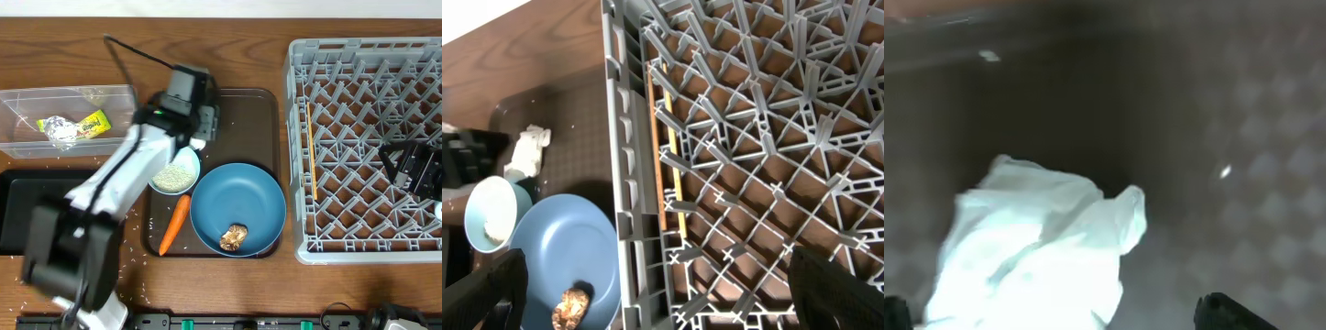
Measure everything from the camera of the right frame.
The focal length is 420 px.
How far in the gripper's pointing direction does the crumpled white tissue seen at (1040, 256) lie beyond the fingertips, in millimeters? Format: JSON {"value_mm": 55}
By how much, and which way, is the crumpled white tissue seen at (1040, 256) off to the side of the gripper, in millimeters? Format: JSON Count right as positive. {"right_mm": -5}
